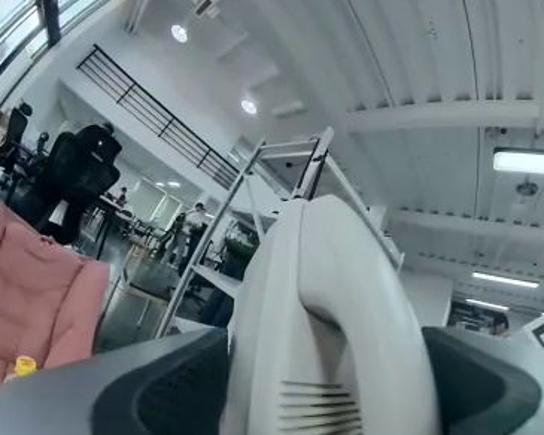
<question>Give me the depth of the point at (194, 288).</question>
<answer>317.2 centimeters</answer>
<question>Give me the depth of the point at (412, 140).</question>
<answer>194.3 centimeters</answer>
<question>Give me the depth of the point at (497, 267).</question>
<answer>298.0 centimeters</answer>
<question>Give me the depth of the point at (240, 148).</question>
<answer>780.7 centimeters</answer>
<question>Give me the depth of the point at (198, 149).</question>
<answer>695.7 centimeters</answer>
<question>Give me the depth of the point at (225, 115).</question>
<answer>727.1 centimeters</answer>
